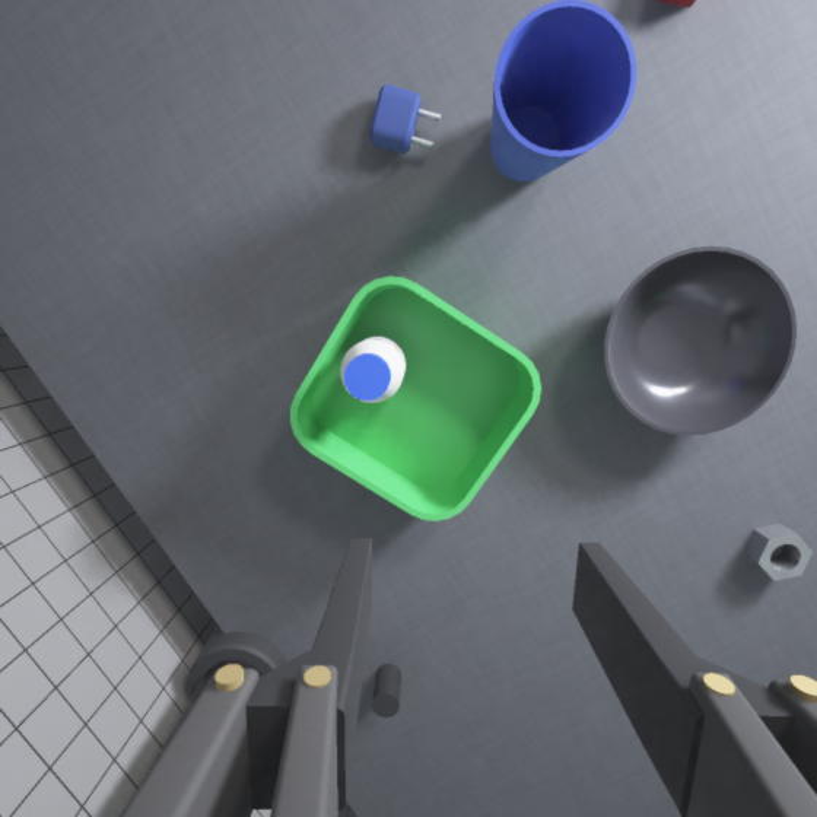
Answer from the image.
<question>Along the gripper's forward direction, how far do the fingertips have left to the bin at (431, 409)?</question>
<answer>10.8 inches</answer>
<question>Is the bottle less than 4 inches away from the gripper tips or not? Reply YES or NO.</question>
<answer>NO</answer>
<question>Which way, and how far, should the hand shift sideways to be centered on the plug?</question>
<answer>left by 1.1 inches</answer>
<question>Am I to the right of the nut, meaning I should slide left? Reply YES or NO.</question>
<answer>NO</answer>
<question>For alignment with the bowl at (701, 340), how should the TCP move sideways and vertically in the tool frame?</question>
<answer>right by 8.4 inches, up by 1.7 inches</answer>
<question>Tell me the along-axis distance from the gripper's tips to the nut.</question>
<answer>10.1 inches</answer>
